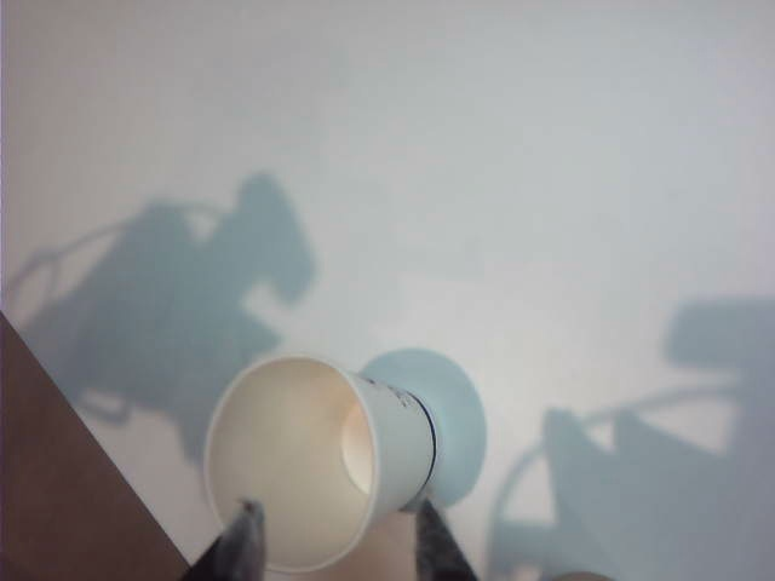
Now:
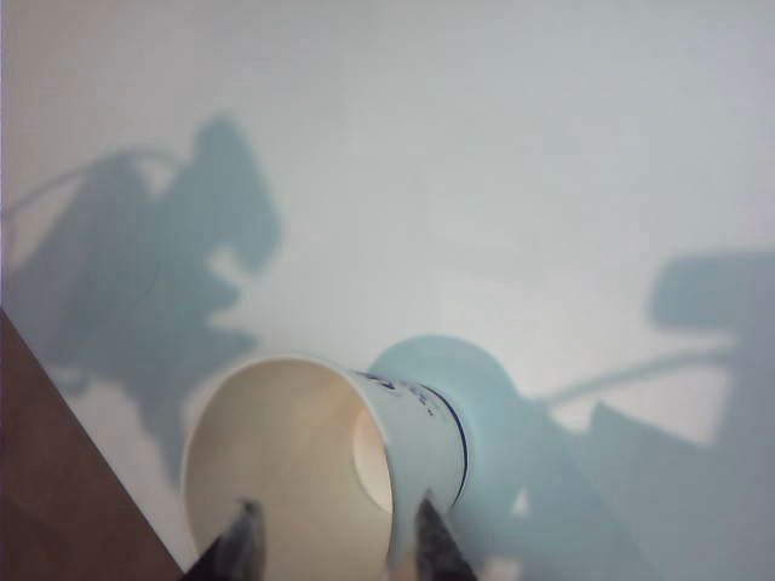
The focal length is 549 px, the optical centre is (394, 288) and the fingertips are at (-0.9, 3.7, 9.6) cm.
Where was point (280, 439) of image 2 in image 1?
[283, 431]
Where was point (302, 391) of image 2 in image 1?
[304, 388]
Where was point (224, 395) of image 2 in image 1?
[244, 388]
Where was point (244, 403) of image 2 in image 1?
[259, 396]
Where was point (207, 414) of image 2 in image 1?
[229, 404]
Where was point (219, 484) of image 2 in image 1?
[232, 470]
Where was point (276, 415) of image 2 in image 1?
[282, 409]
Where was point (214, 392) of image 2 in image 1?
[236, 385]
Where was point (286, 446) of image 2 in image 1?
[288, 437]
